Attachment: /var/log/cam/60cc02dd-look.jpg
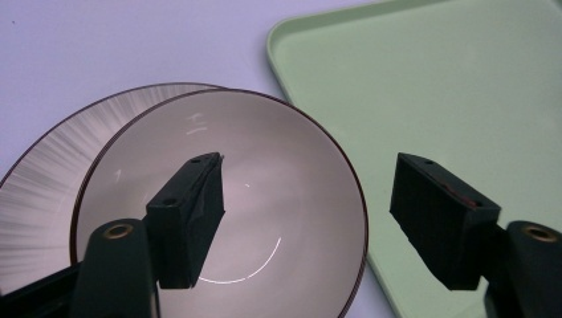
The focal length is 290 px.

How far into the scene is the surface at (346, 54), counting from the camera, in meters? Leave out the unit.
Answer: 0.332
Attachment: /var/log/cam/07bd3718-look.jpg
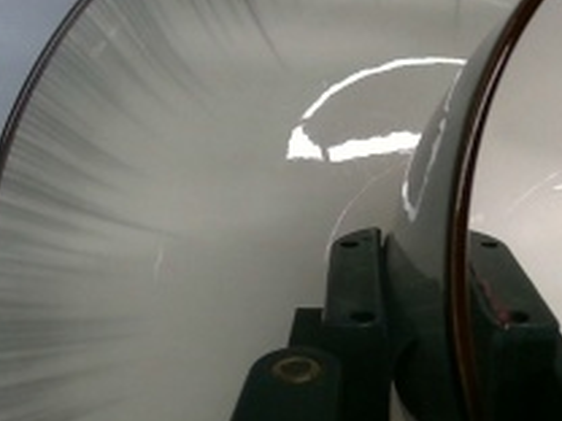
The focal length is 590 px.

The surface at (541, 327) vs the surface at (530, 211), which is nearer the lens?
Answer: surface at (541, 327)
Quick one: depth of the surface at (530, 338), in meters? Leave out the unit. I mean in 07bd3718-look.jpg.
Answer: 0.071
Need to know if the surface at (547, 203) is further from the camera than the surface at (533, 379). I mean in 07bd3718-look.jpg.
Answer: yes
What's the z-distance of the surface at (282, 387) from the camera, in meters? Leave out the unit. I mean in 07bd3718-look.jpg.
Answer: 0.070
